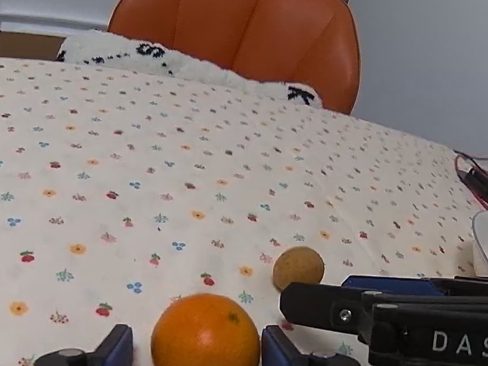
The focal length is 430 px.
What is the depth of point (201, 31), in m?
0.773
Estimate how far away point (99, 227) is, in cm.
22.5
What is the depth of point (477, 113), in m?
1.032
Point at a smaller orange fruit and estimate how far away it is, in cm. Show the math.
Location: (204, 343)
Edges: (151, 349), (259, 349)
Span in the image = 259 - 151 = 108 px
Real span ≈ 3.8 cm
Distance from the camera = focal length × real span / span in the image = 430 × 3.8 / 108 = 15.1 cm
